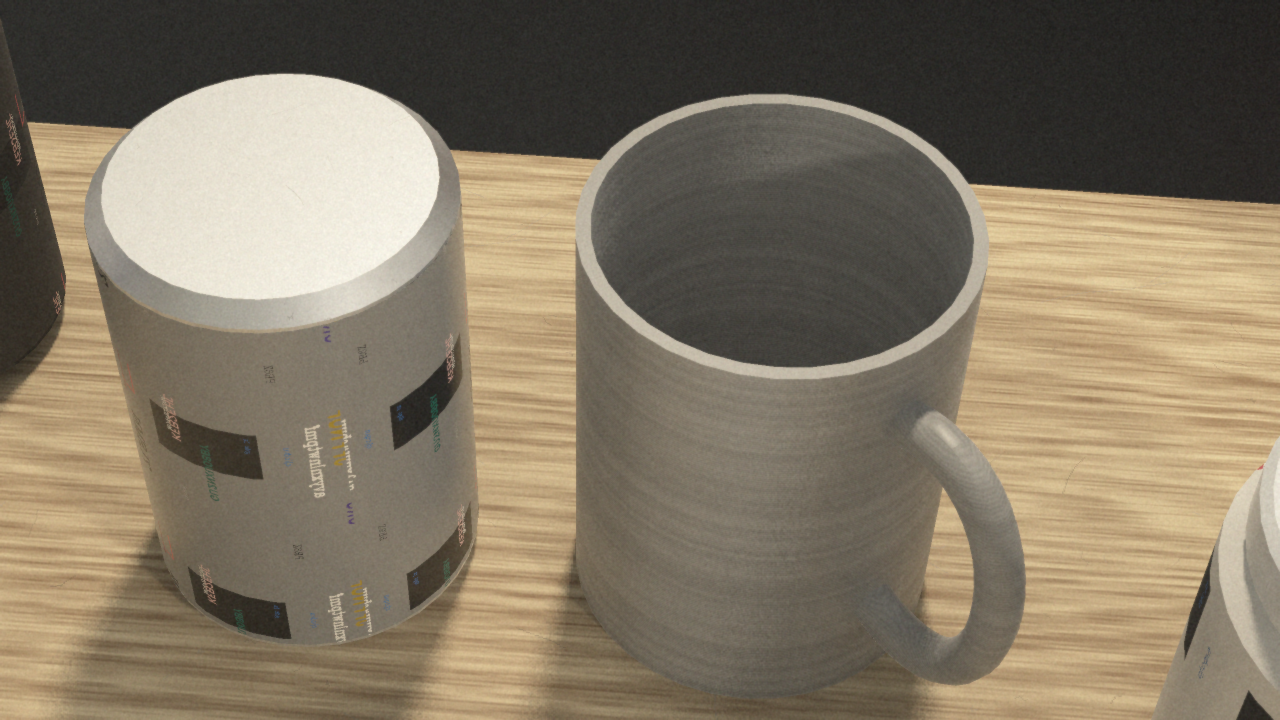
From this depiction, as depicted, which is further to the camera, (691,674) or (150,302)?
(691,674)

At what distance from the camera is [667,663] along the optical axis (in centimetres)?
45.6

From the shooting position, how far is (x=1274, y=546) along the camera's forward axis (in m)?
0.37

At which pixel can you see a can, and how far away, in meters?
(293, 352), 0.390 meters

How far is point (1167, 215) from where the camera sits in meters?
0.57

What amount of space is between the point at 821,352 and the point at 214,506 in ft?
0.48

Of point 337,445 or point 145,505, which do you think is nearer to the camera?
point 337,445

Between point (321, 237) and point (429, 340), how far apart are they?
0.03m

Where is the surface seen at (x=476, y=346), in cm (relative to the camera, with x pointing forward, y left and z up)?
(52.8, 4.2, 0.3)

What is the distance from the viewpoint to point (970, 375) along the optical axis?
0.53 meters

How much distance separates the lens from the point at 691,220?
0.45 meters

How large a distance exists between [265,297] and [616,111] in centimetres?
117.7

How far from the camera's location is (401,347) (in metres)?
0.40

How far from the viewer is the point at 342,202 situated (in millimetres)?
403

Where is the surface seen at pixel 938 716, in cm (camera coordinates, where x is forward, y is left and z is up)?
(45.5, -6.6, -7.9)

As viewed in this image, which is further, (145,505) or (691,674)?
(145,505)

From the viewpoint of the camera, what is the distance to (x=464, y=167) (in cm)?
57.5

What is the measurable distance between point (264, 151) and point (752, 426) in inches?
4.44
